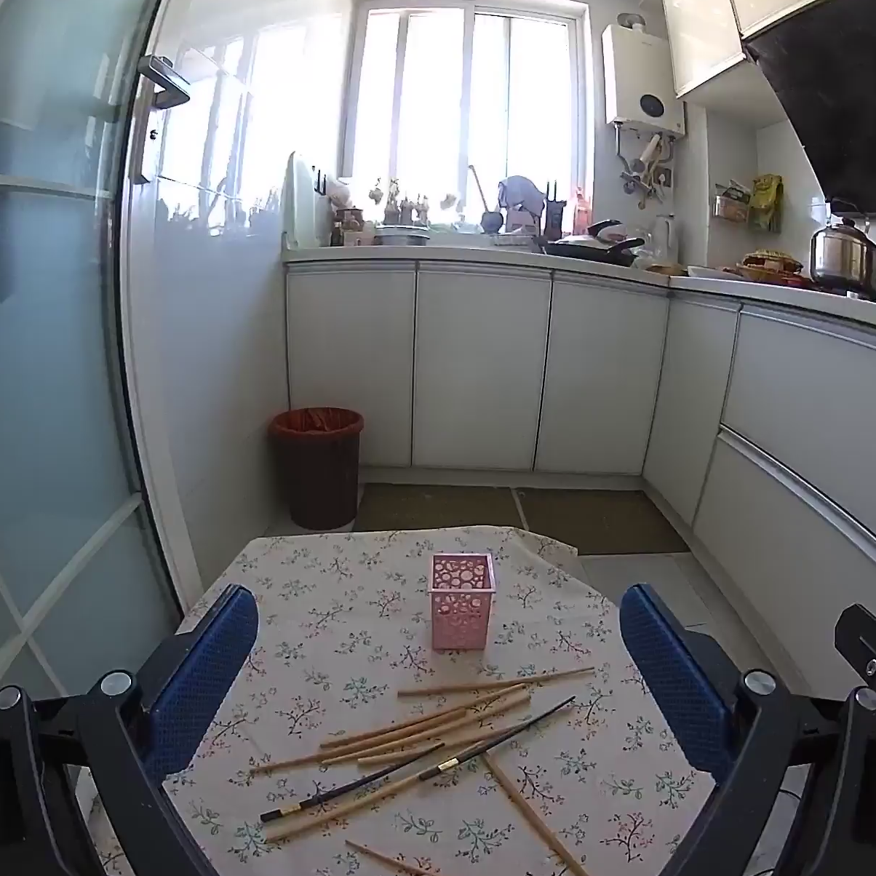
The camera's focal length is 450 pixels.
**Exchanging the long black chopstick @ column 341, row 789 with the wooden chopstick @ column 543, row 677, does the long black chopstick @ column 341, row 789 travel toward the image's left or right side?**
right

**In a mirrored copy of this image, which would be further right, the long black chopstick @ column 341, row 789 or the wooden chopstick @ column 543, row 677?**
the long black chopstick

